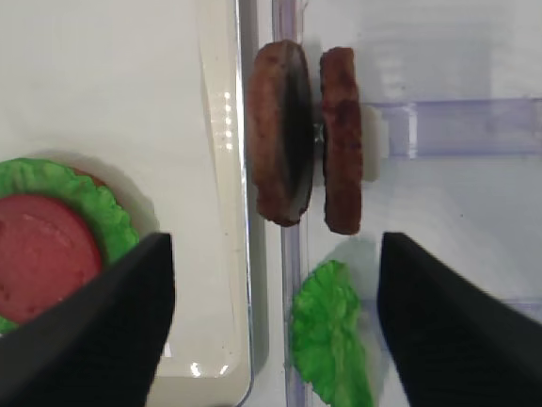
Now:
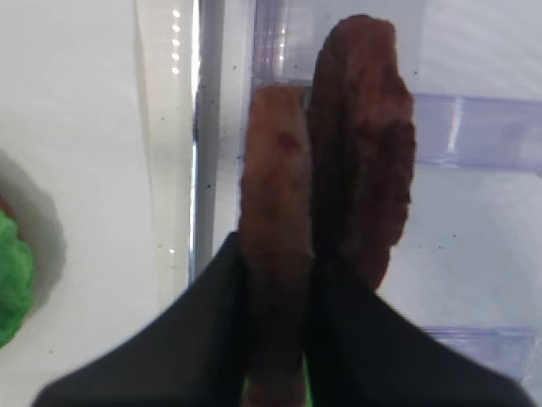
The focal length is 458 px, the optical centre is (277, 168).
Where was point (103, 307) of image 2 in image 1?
[189, 285]
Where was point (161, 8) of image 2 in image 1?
[217, 68]
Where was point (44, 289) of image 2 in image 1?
hidden
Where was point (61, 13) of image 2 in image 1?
[155, 76]
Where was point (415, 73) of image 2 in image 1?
[403, 88]
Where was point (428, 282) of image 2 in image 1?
[443, 257]
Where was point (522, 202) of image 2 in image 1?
[512, 182]
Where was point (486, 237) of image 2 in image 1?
[487, 215]
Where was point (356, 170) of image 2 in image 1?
[325, 133]
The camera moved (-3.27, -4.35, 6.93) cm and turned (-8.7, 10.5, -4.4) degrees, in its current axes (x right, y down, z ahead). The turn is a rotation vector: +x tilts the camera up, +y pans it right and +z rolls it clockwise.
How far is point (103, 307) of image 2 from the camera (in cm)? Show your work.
Match in image 1: (189, 285)
Lens distortion: small
With the camera's turn undone = (189, 285) rotated by (8.7, -10.5, 4.4) degrees = (95, 207)
Disparity in y = 207 - 307 = -100 px
Pixels from centre = 207 - 168 = 39 px
Depth = (focal length * move down - pixels from centre * move ahead) / disparity = (458 * (-4.35) - 39 * 6.93) / (-100) = (-1992.3 - 270.27) / (-100) = -2262.57 / (-100) = 22.6 cm
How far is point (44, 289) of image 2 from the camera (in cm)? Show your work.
Match in image 1: hidden, so can't triangulate
Estimated depth ~ 22.1 cm
